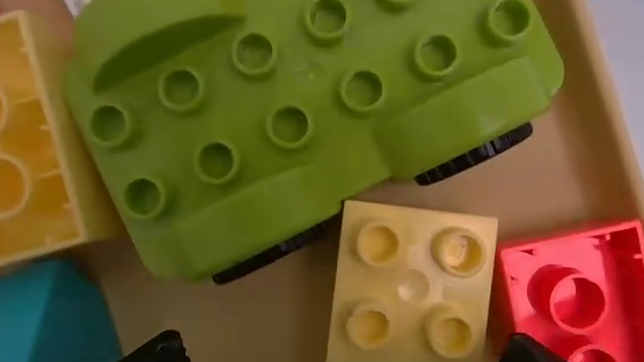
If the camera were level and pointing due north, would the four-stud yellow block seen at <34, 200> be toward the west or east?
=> West.
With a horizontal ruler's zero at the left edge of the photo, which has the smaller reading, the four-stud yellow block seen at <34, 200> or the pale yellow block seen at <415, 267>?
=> The four-stud yellow block.
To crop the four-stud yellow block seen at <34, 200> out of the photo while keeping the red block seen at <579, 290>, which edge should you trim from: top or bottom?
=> Top.
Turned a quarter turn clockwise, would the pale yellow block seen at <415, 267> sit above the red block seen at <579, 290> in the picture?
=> Yes.
